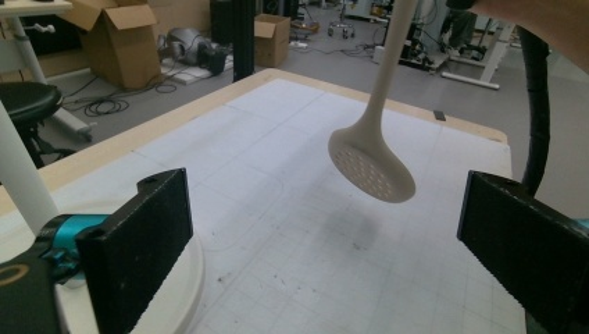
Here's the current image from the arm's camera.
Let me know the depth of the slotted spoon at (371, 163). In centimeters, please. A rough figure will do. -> 27 cm
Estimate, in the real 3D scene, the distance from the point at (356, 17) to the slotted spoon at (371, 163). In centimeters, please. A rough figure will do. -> 458 cm
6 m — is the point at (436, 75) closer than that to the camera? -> yes
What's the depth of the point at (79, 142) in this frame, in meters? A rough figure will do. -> 1.53 m
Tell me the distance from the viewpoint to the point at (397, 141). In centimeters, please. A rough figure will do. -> 53 cm
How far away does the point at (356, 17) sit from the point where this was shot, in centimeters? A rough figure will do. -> 425 cm
